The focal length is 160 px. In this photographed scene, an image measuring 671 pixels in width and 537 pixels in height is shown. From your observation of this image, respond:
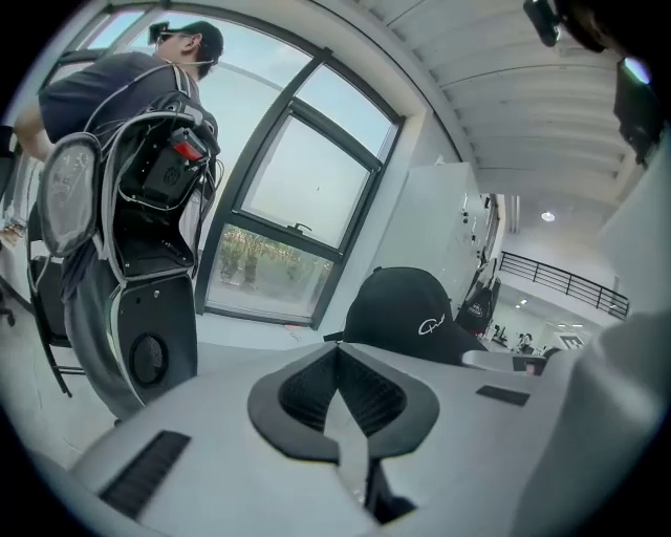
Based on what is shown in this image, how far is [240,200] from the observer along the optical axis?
83.3 cm

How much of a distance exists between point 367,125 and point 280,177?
94.8cm

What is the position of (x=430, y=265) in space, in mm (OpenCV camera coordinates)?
(476, 0, 729)

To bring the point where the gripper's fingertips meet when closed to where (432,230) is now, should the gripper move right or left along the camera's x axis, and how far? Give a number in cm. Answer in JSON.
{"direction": "right", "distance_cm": 51.2}

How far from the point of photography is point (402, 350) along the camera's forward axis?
169mm

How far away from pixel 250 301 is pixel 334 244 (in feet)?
2.555

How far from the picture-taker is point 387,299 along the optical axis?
194mm

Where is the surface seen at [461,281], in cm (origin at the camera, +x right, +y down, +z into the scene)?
(93.3, 11.7, 99.1)

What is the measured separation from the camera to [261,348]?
86.1 cm

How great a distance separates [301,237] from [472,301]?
6.583 feet

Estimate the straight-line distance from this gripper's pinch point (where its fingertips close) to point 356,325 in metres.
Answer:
0.100

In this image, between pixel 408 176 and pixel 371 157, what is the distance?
14.67 inches

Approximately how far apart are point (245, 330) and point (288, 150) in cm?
123.9

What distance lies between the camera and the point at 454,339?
0.169 metres

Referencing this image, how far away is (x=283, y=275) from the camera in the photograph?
1142 mm

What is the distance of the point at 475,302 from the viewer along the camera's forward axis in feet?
4.721

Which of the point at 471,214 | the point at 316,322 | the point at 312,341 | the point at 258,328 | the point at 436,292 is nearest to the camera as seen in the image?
the point at 436,292

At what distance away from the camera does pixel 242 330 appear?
917 mm

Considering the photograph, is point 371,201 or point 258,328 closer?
point 258,328

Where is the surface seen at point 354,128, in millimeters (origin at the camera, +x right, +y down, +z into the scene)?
(159, -1150, 1074)

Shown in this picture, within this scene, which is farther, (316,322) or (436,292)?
(316,322)

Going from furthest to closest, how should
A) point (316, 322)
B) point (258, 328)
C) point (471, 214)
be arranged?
1. point (316, 322)
2. point (258, 328)
3. point (471, 214)

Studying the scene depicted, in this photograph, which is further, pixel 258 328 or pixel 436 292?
pixel 258 328

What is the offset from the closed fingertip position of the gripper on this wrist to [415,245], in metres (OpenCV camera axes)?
(0.438, -0.165, 0.717)

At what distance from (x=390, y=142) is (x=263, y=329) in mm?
1898

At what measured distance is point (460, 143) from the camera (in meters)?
1.236

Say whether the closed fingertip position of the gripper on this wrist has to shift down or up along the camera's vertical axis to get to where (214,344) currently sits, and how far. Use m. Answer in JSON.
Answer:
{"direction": "down", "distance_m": 0.387}
